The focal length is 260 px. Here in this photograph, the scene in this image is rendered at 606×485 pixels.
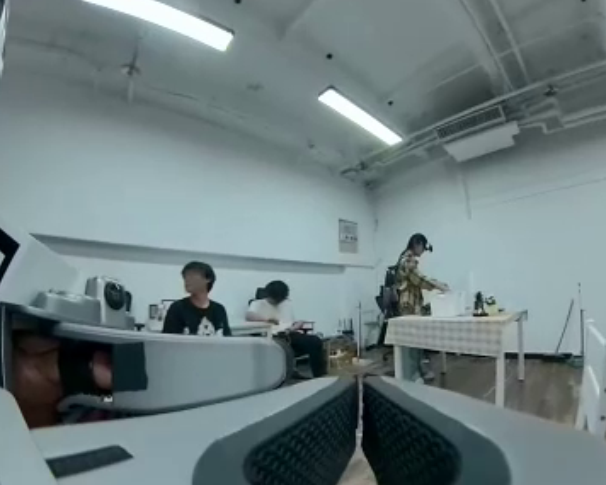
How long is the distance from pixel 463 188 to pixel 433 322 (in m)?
2.556

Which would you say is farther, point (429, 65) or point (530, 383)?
point (429, 65)

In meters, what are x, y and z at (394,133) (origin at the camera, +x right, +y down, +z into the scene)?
(1.039, -1.316, 2.763)

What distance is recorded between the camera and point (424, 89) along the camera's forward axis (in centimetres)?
274.1

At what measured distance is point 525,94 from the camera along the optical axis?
214.5 centimetres

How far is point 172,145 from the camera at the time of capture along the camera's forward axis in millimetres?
2857

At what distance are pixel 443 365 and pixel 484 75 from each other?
365.0 centimetres

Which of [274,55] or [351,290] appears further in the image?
[351,290]

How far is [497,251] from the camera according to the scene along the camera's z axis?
2.826 metres

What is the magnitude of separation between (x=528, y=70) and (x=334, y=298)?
14.120 feet

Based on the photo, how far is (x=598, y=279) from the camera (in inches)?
67.14

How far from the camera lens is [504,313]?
170.9 centimetres

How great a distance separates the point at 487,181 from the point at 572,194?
121.0cm

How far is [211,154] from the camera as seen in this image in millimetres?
3126

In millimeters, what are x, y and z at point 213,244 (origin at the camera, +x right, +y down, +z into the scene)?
(-1048, 18, 3013)

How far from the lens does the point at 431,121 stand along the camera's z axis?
10.860ft

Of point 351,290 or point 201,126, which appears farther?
point 351,290
